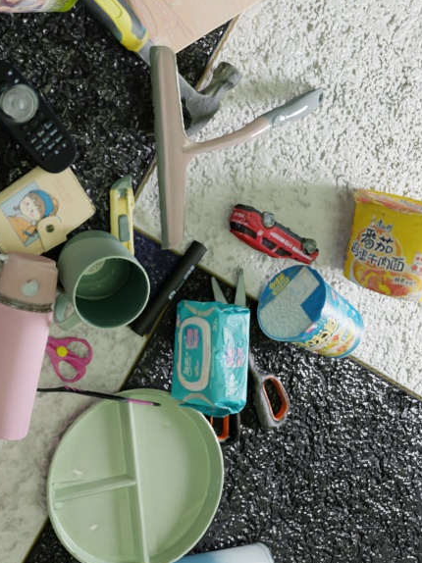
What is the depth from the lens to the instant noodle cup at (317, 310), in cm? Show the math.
Edge pixels: (270, 279), (348, 355)
Physical span across the view ≈ 13.3 cm
Span in pixels = √((348 - 270)² + (355 - 279)²) = 109 px
Focal length ≈ 900 px
Depth = focal length · physical span / span in pixels = 900 · 13.3 / 109 = 109.8 cm
